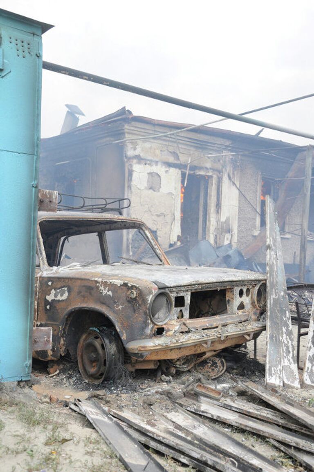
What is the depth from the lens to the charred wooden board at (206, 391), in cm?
369.1
